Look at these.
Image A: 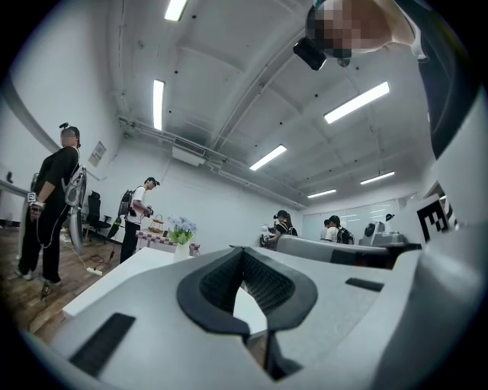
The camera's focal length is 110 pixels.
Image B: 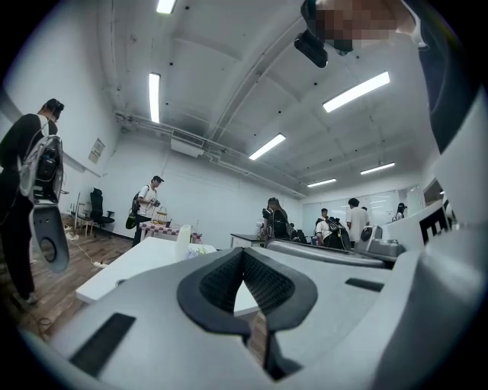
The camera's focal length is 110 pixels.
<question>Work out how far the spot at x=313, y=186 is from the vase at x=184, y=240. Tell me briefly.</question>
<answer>Roughly 20.9 ft.</answer>
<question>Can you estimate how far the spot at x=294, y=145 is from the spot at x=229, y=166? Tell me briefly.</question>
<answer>About 7.4 ft.</answer>
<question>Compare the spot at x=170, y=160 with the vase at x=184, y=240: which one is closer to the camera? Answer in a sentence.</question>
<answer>I'd say the vase at x=184, y=240.</answer>
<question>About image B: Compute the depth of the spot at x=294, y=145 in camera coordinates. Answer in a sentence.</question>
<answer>The depth is 11.4 ft.</answer>
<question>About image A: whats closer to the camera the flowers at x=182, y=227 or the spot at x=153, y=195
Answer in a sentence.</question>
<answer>The flowers at x=182, y=227 are the nearer one.</answer>
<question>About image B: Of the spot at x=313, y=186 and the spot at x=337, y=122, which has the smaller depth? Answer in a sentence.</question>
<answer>It looks like the spot at x=337, y=122 is nearer.</answer>
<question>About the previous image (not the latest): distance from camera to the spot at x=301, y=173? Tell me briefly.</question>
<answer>Approximately 14.5 ft.</answer>
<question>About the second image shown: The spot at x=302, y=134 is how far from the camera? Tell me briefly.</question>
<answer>Roughly 9.7 ft from the viewpoint.</answer>
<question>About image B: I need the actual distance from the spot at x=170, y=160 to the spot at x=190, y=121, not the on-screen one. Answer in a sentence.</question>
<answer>The distance is about 4.4 ft.</answer>
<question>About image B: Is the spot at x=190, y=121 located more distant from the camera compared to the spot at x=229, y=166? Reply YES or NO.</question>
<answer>NO</answer>
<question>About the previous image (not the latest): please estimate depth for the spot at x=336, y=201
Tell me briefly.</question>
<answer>Depth: 14.4 ft.</answer>
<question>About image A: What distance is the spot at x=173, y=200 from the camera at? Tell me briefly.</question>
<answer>Close to 10.1 ft.</answer>
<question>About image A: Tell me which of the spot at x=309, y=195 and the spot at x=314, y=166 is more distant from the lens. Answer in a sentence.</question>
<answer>I'd go with the spot at x=309, y=195.</answer>
